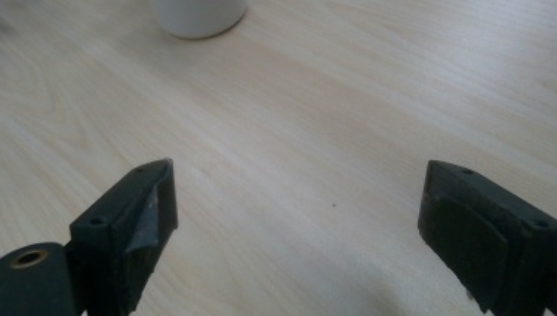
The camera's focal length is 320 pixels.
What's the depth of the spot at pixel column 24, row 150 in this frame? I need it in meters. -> About 0.188 meters.
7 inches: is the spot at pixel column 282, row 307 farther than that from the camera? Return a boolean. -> False
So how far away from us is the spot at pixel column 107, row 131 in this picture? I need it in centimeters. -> About 19.1 centimeters.
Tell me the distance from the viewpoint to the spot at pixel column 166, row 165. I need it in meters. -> About 0.093 meters.
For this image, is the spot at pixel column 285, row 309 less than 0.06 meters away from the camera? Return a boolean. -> False
